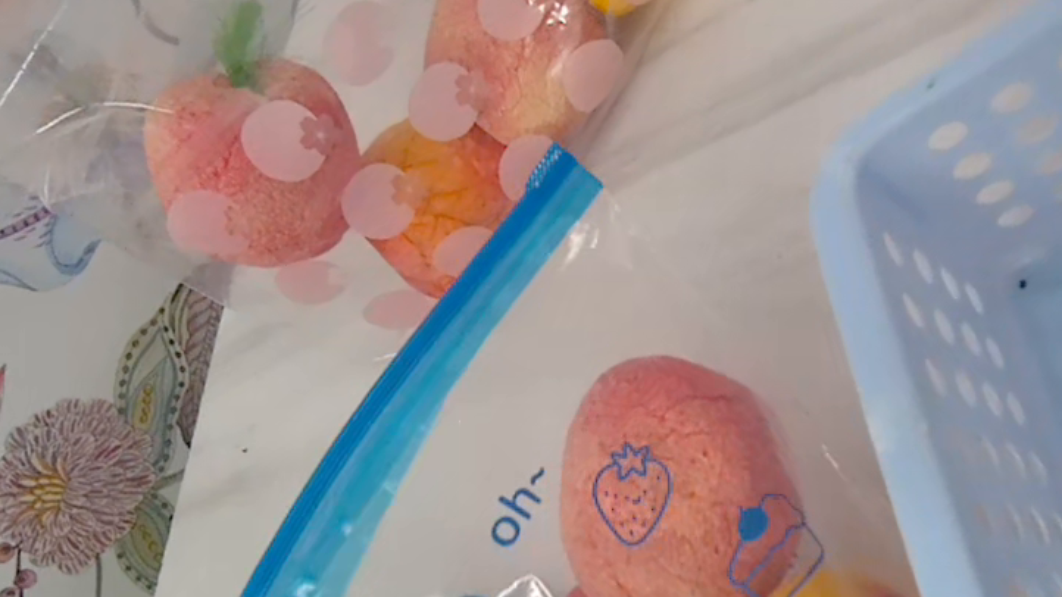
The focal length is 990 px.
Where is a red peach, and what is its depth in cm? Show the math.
Location: (253, 155)
Endpoints: (156, 190), (356, 143)
Size in the image = √((356 − 156)² + (190 − 143)²) = 205 px
Physical size ≈ 6.3 cm
Distance from the camera = focal length × physical size ÷ size in the image = 990 × 6.3 ÷ 205 = 30.4 cm
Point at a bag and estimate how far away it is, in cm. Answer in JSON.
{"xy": [380, 50], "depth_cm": 31.2}
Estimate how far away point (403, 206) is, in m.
0.34
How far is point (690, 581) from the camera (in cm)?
21.3
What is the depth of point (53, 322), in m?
0.53
